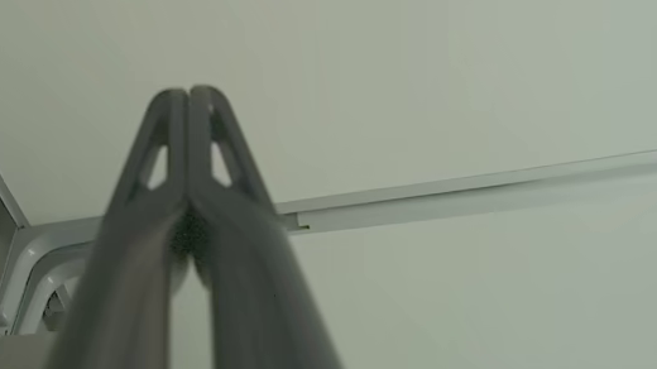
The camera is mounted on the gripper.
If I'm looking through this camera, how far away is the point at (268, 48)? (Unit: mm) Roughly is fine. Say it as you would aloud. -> seven hundred fifty-three millimetres
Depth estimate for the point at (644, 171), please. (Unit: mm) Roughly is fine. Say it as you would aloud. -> nine hundred sixty-three millimetres
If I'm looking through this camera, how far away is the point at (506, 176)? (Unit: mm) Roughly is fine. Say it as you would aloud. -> nine hundred fifty-seven millimetres
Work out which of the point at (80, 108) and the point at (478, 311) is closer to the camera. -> the point at (80, 108)
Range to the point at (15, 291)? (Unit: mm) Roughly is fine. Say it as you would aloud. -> eight hundred eighty-six millimetres
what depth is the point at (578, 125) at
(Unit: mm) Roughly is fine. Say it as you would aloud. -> nine hundred one millimetres
